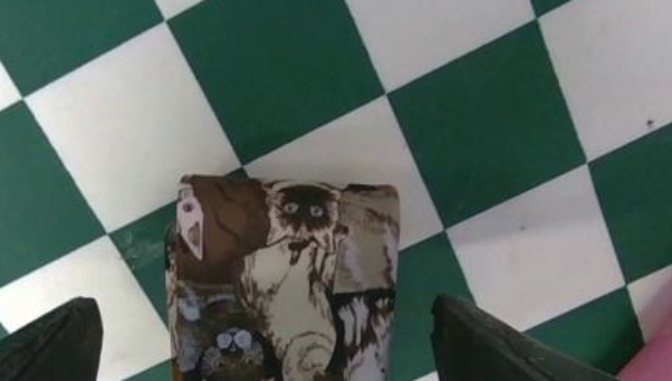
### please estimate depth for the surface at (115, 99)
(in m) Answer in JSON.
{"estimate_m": 0.148}

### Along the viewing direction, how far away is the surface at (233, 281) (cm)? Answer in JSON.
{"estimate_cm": 13.0}

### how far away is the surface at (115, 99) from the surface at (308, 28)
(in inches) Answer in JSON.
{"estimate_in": 1.8}

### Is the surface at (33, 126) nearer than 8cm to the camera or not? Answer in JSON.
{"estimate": false}

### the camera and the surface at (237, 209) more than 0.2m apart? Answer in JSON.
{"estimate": false}

